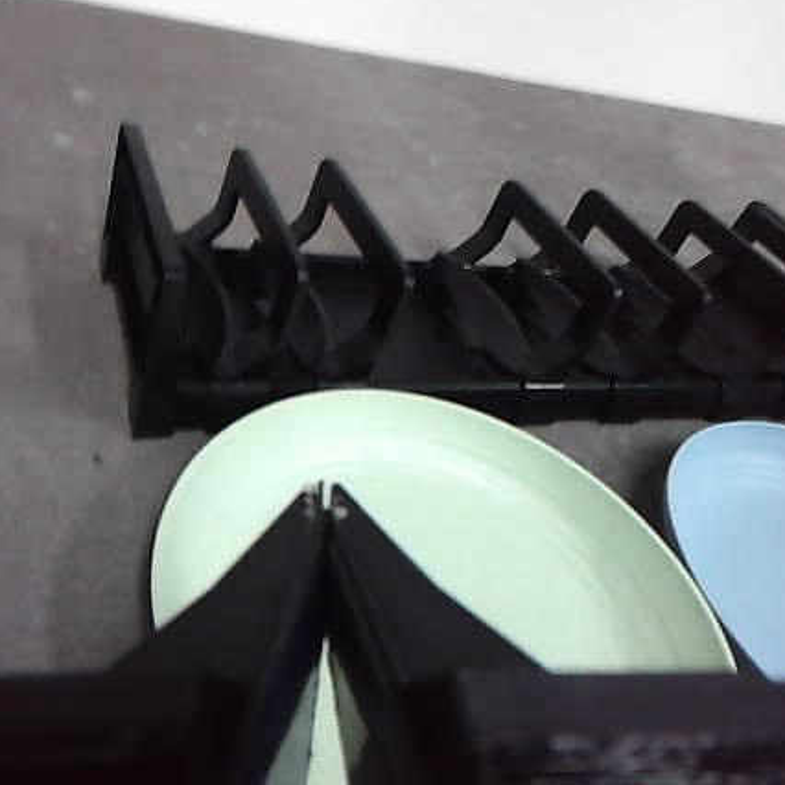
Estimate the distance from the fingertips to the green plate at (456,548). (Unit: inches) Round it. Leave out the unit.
8
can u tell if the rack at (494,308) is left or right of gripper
right
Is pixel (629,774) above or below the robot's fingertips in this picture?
Below
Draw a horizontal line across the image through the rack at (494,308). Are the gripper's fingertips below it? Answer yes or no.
Yes
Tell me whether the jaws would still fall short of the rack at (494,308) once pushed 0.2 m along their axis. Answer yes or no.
Yes
